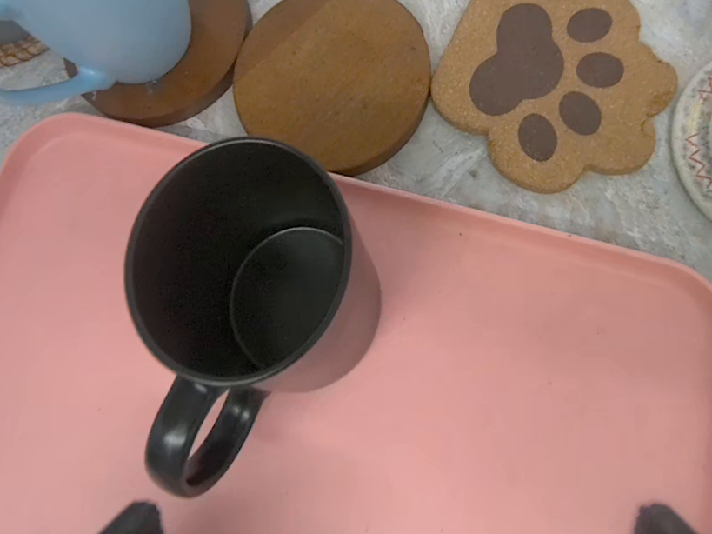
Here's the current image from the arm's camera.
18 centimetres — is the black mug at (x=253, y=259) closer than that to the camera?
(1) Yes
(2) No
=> (2) No
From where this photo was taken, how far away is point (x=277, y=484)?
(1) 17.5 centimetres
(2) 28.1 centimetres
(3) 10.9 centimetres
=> (2) 28.1 centimetres
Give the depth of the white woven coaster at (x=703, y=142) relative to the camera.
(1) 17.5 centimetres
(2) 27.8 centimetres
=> (2) 27.8 centimetres
